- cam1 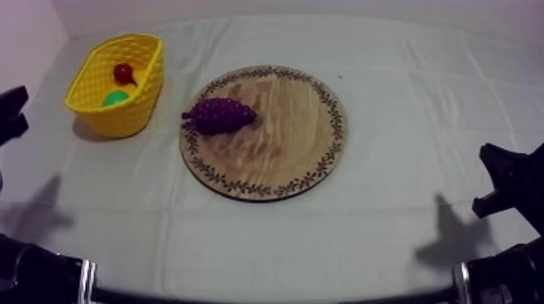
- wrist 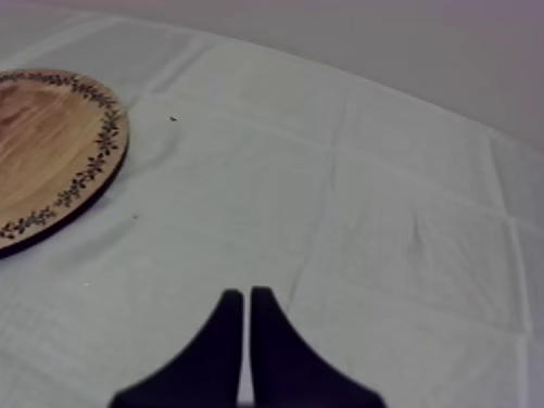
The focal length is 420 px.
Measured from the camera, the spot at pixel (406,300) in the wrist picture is 33 centimetres away.
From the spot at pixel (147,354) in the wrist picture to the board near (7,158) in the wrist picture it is 22 centimetres.
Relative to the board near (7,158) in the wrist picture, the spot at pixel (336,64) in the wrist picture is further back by 26 centimetres.
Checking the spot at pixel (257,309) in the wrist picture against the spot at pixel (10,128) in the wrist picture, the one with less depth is the spot at pixel (257,309) in the wrist picture.
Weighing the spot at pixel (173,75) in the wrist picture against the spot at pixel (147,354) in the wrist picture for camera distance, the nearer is the spot at pixel (147,354) in the wrist picture.
